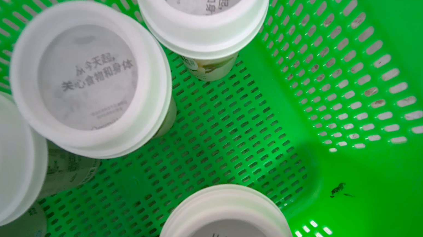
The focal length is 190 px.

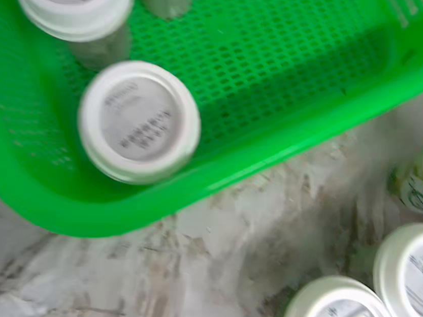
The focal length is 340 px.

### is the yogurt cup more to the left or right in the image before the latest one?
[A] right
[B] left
[B]

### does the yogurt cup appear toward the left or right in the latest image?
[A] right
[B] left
[B]

